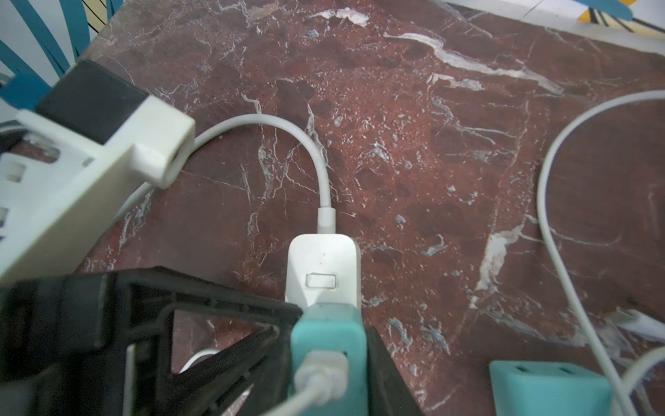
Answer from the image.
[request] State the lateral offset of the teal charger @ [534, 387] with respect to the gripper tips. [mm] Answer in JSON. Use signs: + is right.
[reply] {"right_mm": 89}
